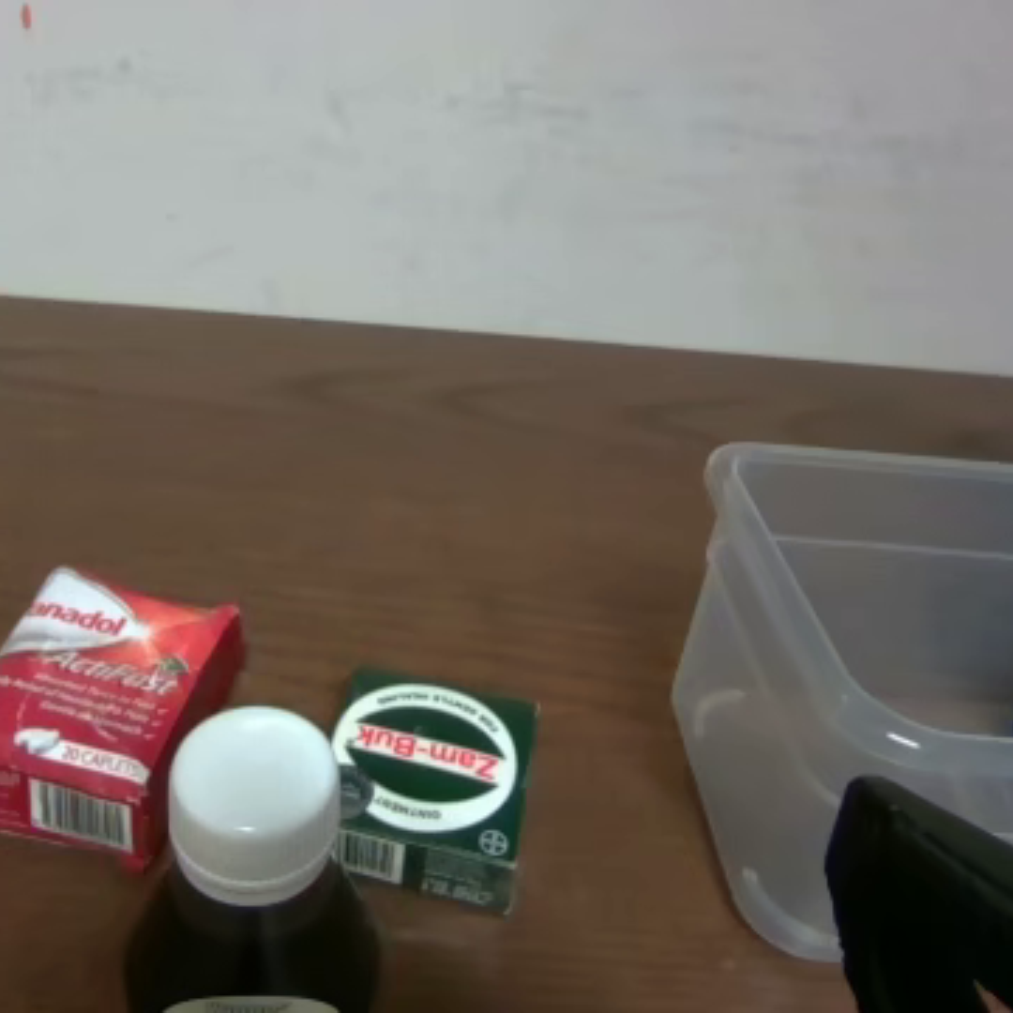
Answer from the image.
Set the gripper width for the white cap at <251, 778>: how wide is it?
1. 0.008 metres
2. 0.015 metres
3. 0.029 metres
3
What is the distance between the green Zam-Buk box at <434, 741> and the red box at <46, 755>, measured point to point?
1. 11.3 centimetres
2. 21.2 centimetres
1
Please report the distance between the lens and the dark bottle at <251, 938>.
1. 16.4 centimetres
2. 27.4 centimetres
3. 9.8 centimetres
1
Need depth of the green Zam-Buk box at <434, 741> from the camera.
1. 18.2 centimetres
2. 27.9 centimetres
2
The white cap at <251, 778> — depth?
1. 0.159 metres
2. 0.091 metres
1
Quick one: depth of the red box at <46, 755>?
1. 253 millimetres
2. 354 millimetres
1
